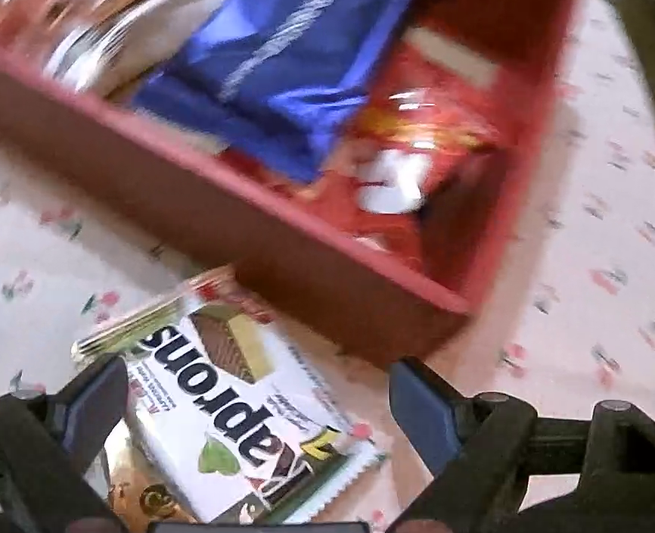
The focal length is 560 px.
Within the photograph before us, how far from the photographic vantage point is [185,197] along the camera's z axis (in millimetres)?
158

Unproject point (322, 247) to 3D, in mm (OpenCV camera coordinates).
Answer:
(-1, -5, 141)

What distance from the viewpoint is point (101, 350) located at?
0.160 metres

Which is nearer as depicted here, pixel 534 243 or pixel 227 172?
pixel 227 172

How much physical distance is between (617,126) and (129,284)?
0.833 ft

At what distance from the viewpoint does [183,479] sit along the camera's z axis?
14.6 cm

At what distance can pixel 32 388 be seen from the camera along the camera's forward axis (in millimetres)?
175

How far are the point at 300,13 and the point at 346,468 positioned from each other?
0.485 ft

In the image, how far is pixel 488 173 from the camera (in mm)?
185

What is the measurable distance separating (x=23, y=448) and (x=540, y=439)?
8.2 cm

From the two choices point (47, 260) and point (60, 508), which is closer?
point (60, 508)

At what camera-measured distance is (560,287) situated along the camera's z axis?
0.223m

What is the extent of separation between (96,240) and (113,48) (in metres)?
0.078

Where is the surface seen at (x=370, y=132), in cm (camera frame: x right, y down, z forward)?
(1.4, -4.4, 18.1)

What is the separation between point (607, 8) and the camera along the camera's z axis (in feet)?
1.043

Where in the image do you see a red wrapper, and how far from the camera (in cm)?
(411, 157), 17.8 cm

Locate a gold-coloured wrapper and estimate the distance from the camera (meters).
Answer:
[131, 482], 0.158 meters

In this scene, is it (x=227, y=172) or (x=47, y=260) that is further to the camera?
(x=47, y=260)

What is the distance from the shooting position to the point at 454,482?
71 millimetres
